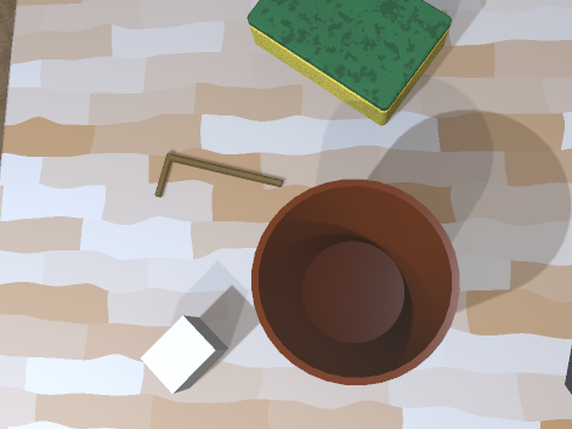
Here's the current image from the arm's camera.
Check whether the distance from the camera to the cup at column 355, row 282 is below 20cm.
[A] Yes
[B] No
B
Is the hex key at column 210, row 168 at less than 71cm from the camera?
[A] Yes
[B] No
A
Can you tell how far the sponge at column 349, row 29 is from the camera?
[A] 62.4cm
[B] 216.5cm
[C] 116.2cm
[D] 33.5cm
D
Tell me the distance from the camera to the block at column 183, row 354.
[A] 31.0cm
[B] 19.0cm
A
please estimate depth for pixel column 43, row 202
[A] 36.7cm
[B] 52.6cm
A
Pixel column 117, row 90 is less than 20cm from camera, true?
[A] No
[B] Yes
A
